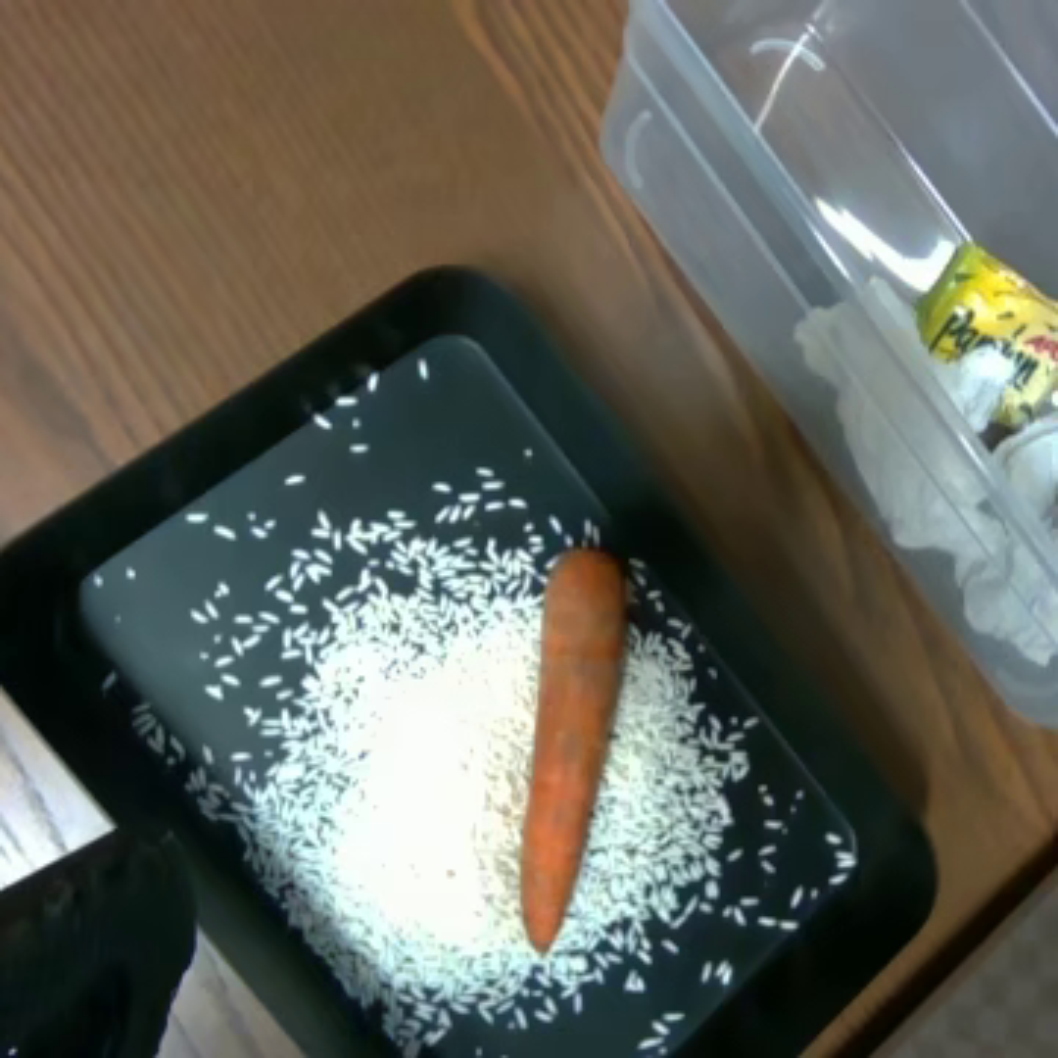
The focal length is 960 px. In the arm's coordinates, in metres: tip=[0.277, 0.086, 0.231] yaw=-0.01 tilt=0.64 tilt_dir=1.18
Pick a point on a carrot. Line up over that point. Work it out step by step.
Carrot: at (586, 598)
Going straight down, the gripper lands at: (444, 718)
Offset right in the image: about 0.043 m
Offset up in the image: about 0.039 m
Image right, in the arm's axes = (cos(yaw), sin(yaw)) = (cos(-0.01), sin(-0.01)) = (1.000, -0.010)
Image up, in the arm's axes = (-sin(yaw), cos(yaw)) = (0.010, 1.000)
Move = offset right * image right + offset up * image up = 0.043 * (1.000, -0.010) + 0.039 * (0.010, 1.000) = (0.043, 0.039) m
Goal = tip + move = (0.277, 0.086) + (0.043, 0.039) = (0.320, 0.125) m
Length of the move = sqrt(0.043^2 + 0.039^2) = 0.058 m
Already lined up (within 0.02 m)? 0.058 >= 0.02, so no
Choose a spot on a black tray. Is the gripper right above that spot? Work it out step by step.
Black tray: at (45, 612)
Going straight down, the gripper lands at: (444, 718)
Offset right in the image: about -0.124 m
Offset up in the image: about 0.033 m
Image right, in the arm's axes = (cos(yaw), sin(yaw)) = (cos(-0.01), sin(-0.01)) = (1.000, -0.010)
Image up, in the arm's axes = (-sin(yaw), cos(yaw)) = (0.010, 1.000)
Move = offset right * image right + offset up * image up = -0.124 * (1.000, -0.010) + 0.033 * (0.010, 1.000) = (-0.124, 0.034) m
Goal = tip + move = (0.277, 0.086) + (-0.124, 0.034) = (0.153, 0.120) m
Length of the move = sqrt((-0.124)^2 + 0.034^2) = 0.129 m
Lined up (within 0.02 m)? 0.129 >= 0.02, so no
